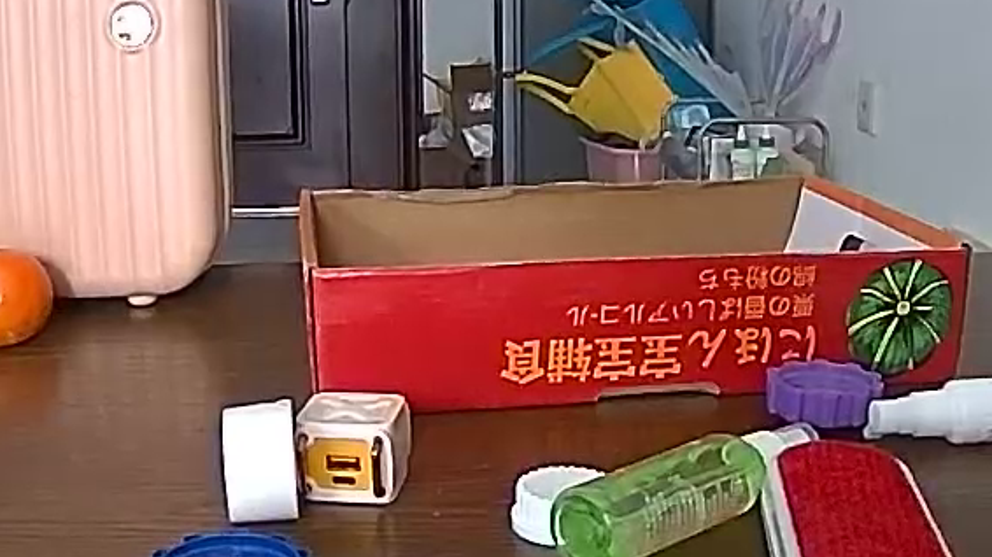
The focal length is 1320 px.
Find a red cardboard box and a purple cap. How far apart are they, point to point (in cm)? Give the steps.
Red cardboard box: at (635, 319), depth ~ 60.7 cm
Purple cap: at (815, 394), depth ~ 57.0 cm
Offset across the image ~ 8.4 cm
Depth offset = 60.7 - 57.0 = 3.7 cm
Straight-line distance = sqrt(offset across the image**2 + depth offset**2) = sqrt(8.4**2 + 3.7**2) = 9.2 cm
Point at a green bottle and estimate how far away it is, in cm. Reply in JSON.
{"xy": [656, 507], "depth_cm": 44.8}
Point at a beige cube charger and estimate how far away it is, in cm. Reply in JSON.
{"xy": [351, 451], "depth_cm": 49.9}
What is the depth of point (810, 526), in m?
0.419
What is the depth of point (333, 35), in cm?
495.9
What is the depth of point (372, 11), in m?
4.942
